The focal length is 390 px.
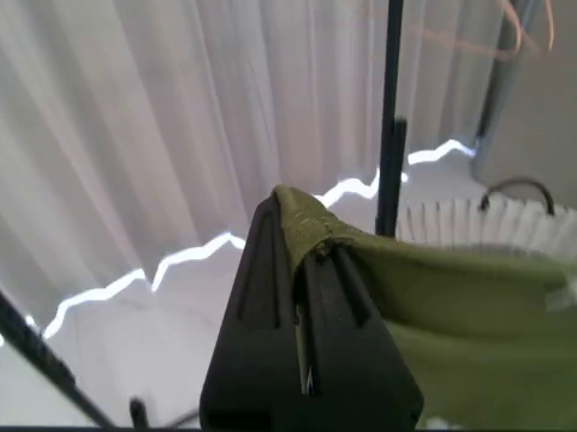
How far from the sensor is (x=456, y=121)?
187.1 cm

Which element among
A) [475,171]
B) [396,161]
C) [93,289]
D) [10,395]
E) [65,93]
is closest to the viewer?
[396,161]

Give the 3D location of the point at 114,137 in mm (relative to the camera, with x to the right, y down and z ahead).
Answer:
(-540, -246, 1166)

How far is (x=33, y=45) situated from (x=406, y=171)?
1532 millimetres

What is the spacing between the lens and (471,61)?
5.540 feet

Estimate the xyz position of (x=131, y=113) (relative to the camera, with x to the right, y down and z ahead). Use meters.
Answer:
(-0.477, -0.313, 1.144)

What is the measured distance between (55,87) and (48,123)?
109mm

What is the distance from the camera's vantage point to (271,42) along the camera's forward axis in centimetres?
122.1

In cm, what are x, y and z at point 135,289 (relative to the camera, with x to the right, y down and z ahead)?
(-59.1, 28.6, 145.2)

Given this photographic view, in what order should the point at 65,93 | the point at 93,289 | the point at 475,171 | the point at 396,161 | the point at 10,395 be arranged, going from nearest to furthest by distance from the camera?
the point at 396,161, the point at 65,93, the point at 10,395, the point at 93,289, the point at 475,171

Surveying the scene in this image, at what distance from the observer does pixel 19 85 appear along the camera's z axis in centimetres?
96.9

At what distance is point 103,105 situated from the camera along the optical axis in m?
1.10

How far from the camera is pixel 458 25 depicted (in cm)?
155.0

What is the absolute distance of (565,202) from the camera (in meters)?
1.49

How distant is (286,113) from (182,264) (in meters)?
0.71

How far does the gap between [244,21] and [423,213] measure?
2.440 ft

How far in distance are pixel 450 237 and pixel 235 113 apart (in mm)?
753

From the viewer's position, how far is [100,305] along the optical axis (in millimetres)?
1405

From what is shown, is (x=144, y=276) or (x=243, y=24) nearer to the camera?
(x=243, y=24)

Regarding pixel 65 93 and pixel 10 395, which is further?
pixel 10 395

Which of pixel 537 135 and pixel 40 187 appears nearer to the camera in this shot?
pixel 40 187

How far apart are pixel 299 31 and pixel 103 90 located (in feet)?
2.08

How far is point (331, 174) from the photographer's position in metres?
1.68
